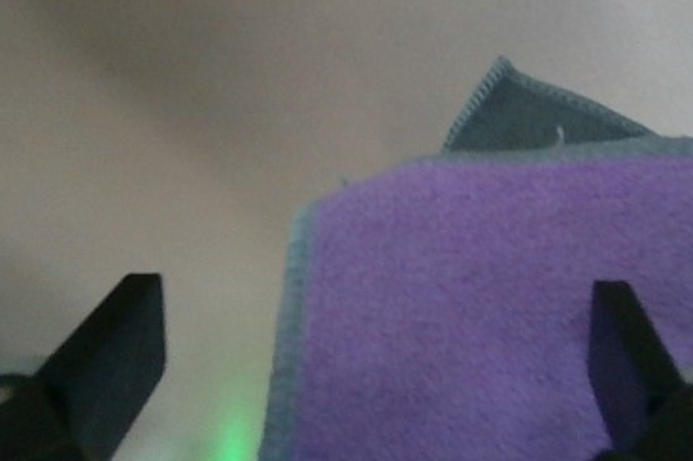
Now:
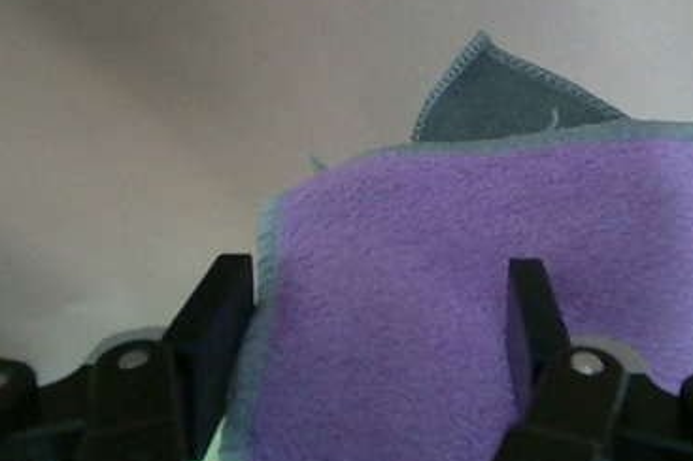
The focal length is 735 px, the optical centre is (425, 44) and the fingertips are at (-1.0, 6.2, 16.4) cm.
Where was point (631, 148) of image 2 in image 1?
[680, 165]
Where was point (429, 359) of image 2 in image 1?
[471, 382]
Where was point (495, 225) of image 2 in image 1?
[540, 237]
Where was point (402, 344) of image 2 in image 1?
[441, 367]
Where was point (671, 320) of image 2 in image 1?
out of view
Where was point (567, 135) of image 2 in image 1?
[612, 147]
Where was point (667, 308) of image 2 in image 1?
out of view
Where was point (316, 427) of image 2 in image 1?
out of view
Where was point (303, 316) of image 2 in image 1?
[334, 347]
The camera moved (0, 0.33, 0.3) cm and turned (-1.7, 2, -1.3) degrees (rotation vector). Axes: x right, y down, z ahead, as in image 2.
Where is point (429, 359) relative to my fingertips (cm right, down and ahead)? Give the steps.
Match in image 1: (471, 382)
Lens distortion: small
With the camera's turn undone = (471, 382) rotated by (1.7, -2, 1.3) degrees = (438, 356)
Parallax in x = 438 - 429 = 9 px, too small to triangulate
Depth: about 17.0 cm
Right of the camera = (x - centre x) * depth / focal length = (429 - 425) * 17.0 / 735 = 0.1 cm
Down from the camera = (y - centre y) * depth / focal length = (359 - 44) * 17.0 / 735 = 7.3 cm
Offset = (right, down, depth) - fingertips = (0.1, 7.3, 17.0) - (-1.0, 6.2, 16.4) = (1.1, 1.1, 0.6) cm
Would the fingertips close on that exact spot? maybe
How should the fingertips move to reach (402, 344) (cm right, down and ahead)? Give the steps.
Match in image 1: (441, 367)
Lens distortion: small
With the camera's turn undone = (441, 367) rotated by (1.7, -2, 1.3) degrees = (408, 341)
Parallax in x = 408 - 402 = 6 px, too small to triangulate
Depth: about 17.2 cm
Right of the camera = (x - centre x) * depth / focal length = (402 - 425) * 17.2 / 735 = -0.5 cm
Down from the camera = (y - centre y) * depth / focal length = (344 - 44) * 17.2 / 735 = 7.0 cm
Offset = (right, down, depth) - fingertips = (-0.5, 7.0, 17.2) - (-1.0, 6.2, 16.4) = (0.5, 0.8, 0.8) cm
Would the fingertips close on that exact spot? maybe
